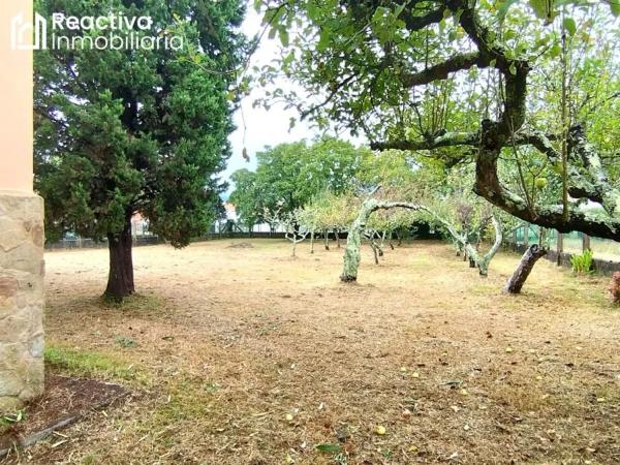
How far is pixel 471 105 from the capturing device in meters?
4.38

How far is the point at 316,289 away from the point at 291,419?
5854 millimetres

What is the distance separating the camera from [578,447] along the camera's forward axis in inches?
98.2

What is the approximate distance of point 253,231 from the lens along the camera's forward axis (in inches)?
1194

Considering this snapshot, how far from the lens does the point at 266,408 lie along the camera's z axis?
2986mm

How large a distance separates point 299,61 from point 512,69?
1804 millimetres

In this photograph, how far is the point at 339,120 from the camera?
394cm

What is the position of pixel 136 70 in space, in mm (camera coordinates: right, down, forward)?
(-2372, -2217, 5871)

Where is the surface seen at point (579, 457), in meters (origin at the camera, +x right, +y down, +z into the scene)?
(1.50, 1.25, 2.39)

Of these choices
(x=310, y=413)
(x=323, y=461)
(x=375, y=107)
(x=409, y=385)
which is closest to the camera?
(x=323, y=461)

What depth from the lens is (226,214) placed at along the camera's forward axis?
1146 inches

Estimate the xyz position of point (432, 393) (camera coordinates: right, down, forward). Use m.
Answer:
(0.95, 1.24, 3.31)

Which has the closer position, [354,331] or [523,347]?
[523,347]

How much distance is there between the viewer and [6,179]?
2.74 metres

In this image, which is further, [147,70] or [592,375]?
[147,70]

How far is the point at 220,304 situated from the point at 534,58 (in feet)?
19.0

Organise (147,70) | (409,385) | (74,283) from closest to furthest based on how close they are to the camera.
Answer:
(409,385) → (147,70) → (74,283)

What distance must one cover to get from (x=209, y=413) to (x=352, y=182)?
20.7 meters

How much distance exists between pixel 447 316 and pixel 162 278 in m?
6.84

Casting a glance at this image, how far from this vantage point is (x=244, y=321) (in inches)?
230

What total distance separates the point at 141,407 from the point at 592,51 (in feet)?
16.0

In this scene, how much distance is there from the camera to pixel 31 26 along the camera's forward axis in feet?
9.81

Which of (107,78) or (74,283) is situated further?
(74,283)
